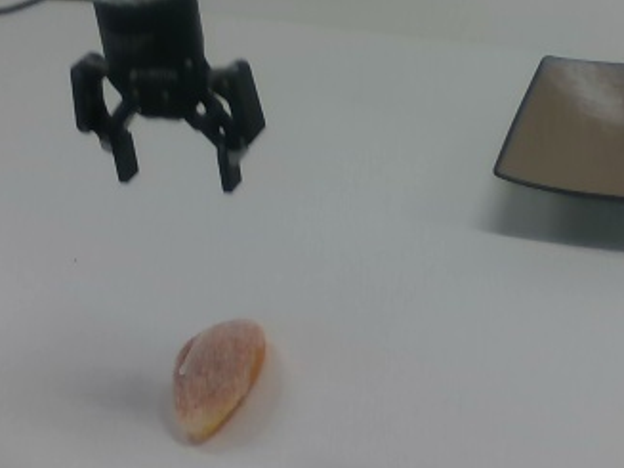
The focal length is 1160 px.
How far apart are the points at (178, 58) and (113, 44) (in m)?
0.047
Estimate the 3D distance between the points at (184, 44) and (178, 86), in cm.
3.8
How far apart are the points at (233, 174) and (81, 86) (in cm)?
13.6
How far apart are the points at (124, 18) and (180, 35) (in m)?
0.042
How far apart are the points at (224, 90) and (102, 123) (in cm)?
12.1
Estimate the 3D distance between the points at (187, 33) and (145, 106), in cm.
7.6
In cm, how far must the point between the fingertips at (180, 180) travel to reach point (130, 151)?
4.8
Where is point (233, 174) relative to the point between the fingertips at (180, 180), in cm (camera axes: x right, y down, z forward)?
4.5, -0.7, -3.1
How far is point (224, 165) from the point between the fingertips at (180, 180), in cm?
5.5
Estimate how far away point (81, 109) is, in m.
0.900
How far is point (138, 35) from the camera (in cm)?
81.8
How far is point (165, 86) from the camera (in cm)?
85.3
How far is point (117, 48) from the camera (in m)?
0.830
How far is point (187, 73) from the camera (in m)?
0.849
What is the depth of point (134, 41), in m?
0.821
